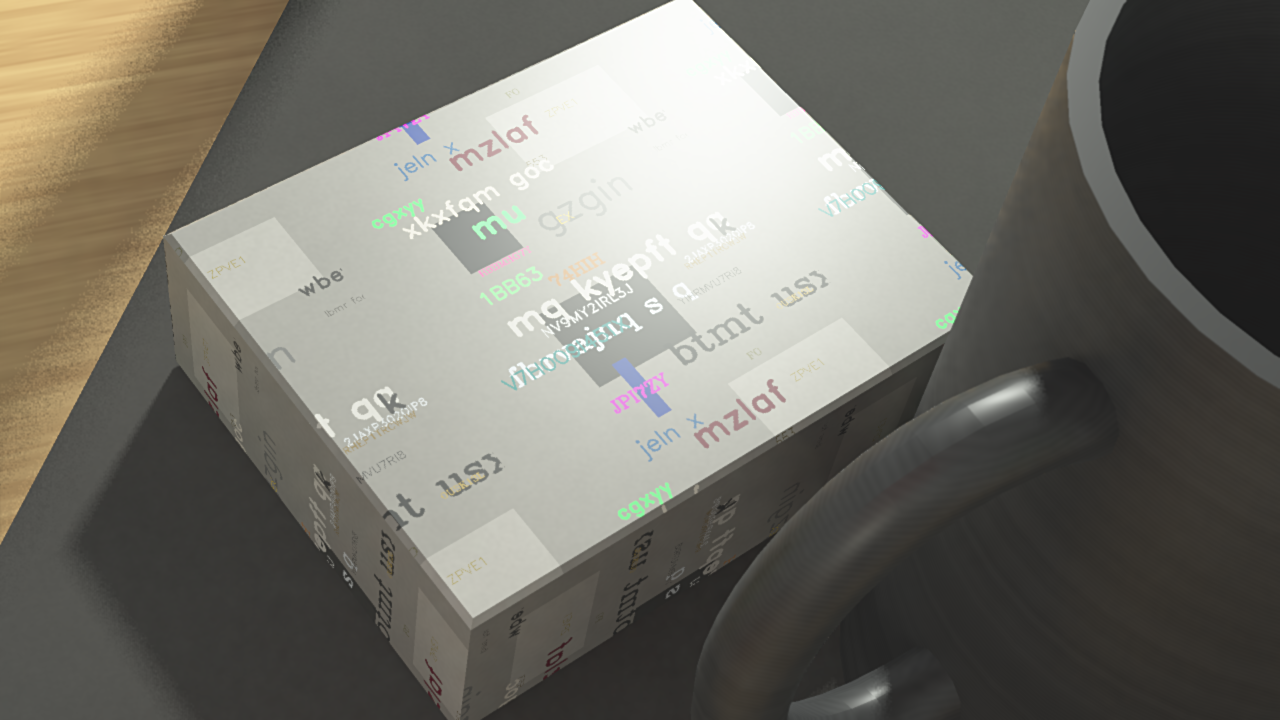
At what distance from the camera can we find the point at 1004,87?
0.330 metres

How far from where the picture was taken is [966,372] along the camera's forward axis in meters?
0.212

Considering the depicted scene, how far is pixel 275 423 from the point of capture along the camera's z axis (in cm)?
25.2

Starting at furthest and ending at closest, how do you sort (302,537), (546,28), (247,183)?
1. (546,28)
2. (247,183)
3. (302,537)

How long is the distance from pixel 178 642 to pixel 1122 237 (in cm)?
13.5

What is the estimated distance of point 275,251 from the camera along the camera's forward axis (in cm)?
25.5

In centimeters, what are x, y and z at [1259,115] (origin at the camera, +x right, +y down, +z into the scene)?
(7.0, -2.8, 22.8)

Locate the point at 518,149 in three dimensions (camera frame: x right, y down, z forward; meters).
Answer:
(-0.016, -0.028, 0.270)

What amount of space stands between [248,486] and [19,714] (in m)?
0.042

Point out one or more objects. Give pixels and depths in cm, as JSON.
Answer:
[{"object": "box", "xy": [562, 344], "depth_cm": 25.2}]

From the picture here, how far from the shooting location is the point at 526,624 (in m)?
0.238

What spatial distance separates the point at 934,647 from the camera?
9.07 inches

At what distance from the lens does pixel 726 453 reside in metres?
0.245

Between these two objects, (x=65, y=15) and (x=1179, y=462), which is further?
(x=65, y=15)

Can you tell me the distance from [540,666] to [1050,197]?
9.7 centimetres

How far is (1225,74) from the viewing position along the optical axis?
8.74 inches

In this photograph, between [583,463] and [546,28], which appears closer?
[583,463]

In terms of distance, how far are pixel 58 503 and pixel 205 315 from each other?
3.3 cm
